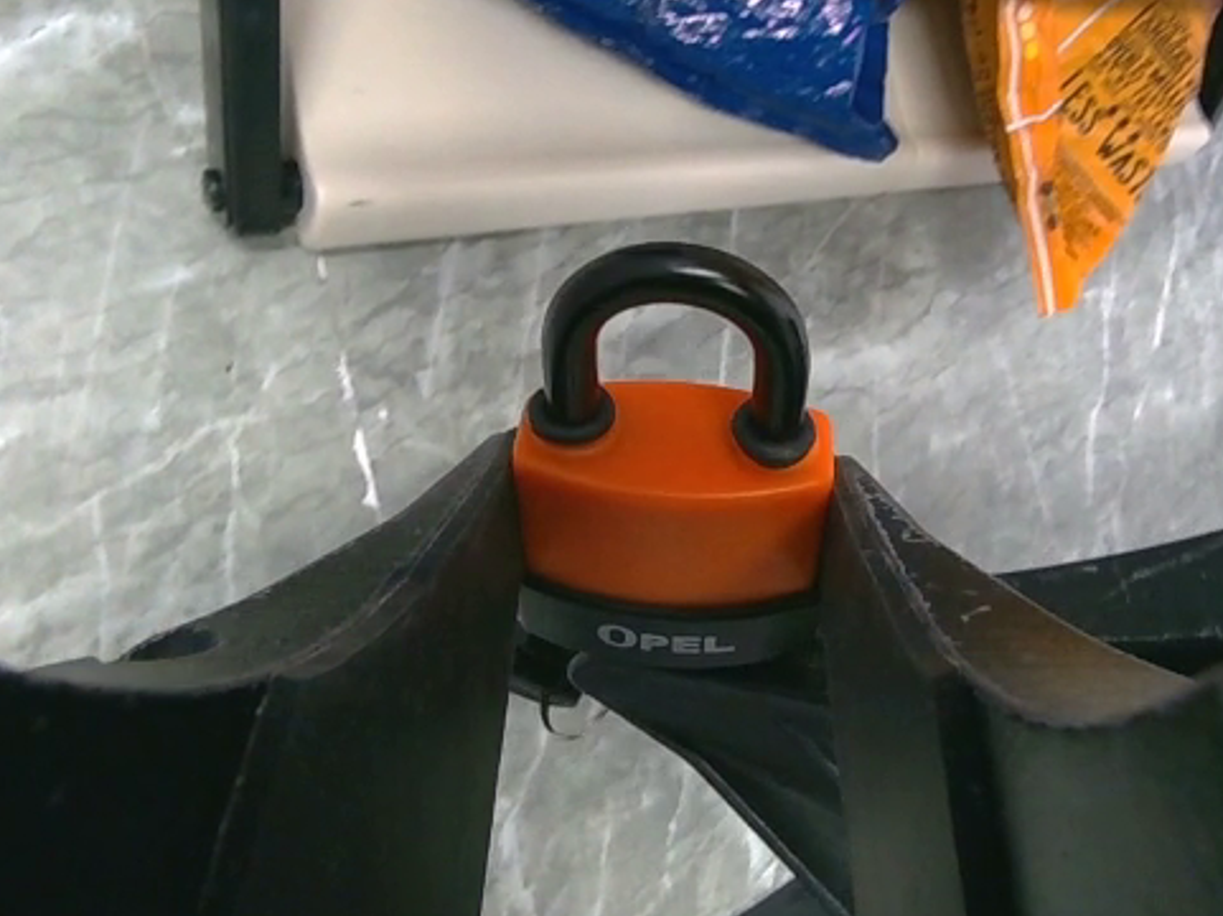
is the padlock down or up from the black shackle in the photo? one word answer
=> down
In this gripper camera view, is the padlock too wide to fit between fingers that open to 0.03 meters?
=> Yep
